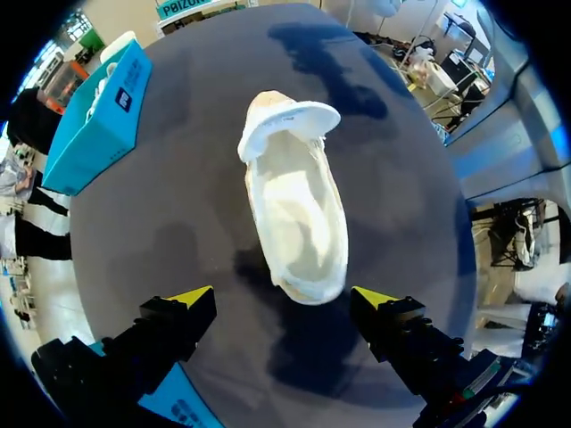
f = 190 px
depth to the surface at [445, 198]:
26.4 centimetres.
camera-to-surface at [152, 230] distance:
26.2 centimetres.
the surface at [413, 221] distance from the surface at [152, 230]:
43.6 centimetres.
